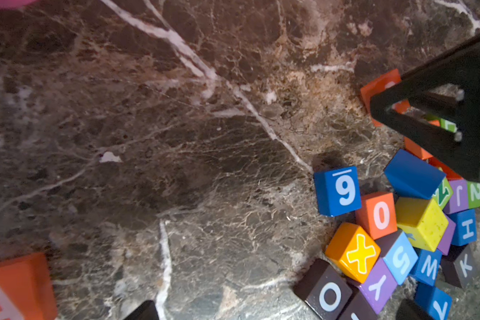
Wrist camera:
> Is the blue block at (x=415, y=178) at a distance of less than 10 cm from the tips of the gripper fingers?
nope
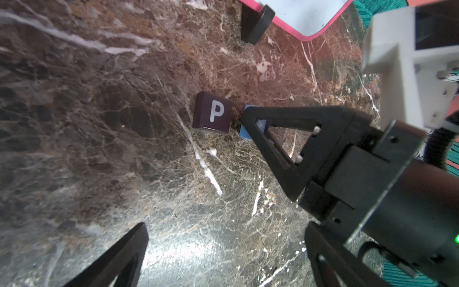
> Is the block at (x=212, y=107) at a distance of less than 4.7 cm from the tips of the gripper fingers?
nope
